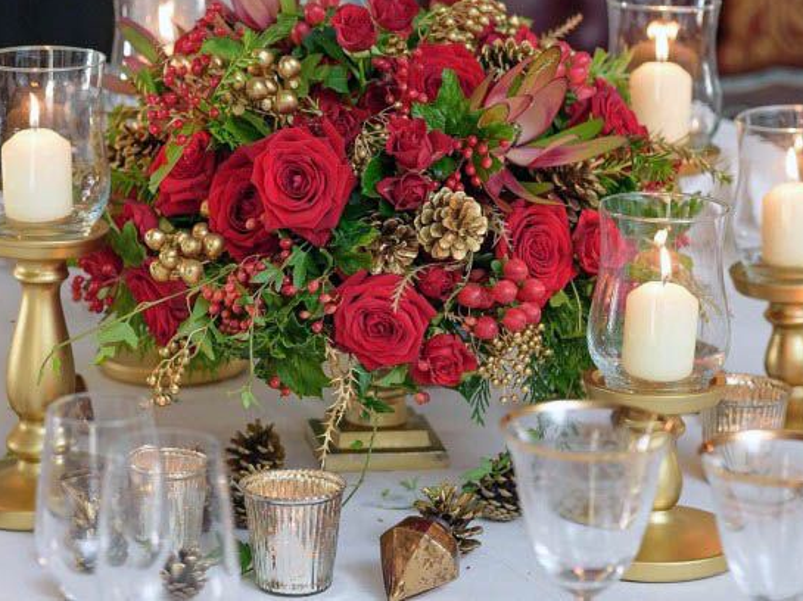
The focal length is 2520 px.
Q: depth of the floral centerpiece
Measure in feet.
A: 5.0
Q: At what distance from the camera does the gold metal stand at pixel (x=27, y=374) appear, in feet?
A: 5.2
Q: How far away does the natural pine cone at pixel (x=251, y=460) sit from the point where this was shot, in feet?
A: 5.2
